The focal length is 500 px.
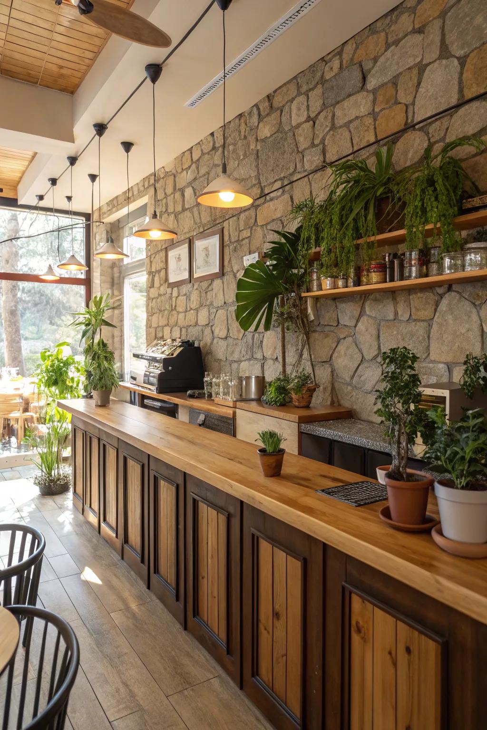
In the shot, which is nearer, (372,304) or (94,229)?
(372,304)

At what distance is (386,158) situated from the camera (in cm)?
297

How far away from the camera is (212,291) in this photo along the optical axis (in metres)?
5.09

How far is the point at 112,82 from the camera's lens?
12.9 ft

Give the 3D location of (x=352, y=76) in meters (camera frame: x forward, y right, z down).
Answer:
(3.39, 0.73, -1.94)

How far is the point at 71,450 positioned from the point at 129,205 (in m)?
3.72

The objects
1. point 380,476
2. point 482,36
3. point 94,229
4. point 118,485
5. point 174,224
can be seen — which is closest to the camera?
point 380,476

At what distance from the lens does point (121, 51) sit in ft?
12.2

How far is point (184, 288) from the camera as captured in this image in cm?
560

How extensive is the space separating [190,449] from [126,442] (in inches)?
34.1

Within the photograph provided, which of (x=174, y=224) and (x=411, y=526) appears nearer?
(x=411, y=526)

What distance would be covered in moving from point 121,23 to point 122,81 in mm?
1943

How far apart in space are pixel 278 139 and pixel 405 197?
70.5 inches

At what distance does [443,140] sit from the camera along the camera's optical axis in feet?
9.25

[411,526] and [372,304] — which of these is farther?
[372,304]

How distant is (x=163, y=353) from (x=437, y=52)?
3.53 meters

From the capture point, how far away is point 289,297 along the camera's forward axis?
3781 mm

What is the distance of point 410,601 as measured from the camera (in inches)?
51.1

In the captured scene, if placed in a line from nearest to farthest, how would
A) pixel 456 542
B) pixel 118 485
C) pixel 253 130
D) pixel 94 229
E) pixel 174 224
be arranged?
pixel 456 542
pixel 118 485
pixel 253 130
pixel 174 224
pixel 94 229

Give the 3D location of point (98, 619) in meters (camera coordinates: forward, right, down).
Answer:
(2.75, -0.79, 1.39)

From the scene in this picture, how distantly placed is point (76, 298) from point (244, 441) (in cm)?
560

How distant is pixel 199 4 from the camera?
3006mm

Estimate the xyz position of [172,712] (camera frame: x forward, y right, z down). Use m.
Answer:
(2.04, -0.29, 1.41)
